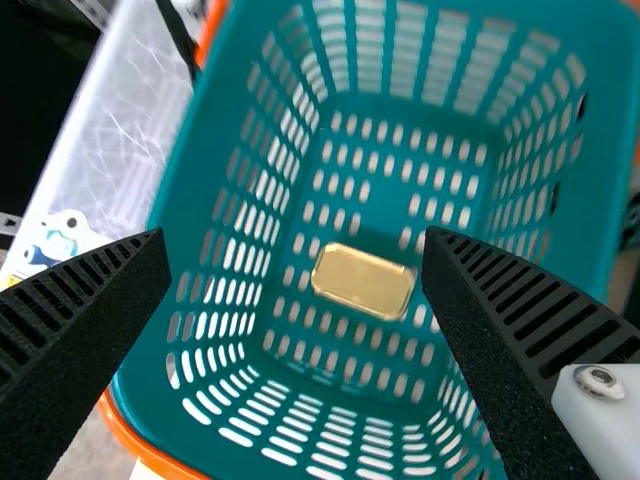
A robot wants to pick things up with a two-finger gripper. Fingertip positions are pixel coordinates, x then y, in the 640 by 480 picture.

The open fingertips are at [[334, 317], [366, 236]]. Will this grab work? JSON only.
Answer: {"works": true}

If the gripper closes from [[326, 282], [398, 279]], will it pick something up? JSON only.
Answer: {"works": false, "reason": "too_narrow"}

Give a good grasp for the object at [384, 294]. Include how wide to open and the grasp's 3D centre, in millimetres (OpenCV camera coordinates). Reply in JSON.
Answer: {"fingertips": [[350, 315], [374, 247]], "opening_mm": 71, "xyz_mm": [42, 47, 387]}

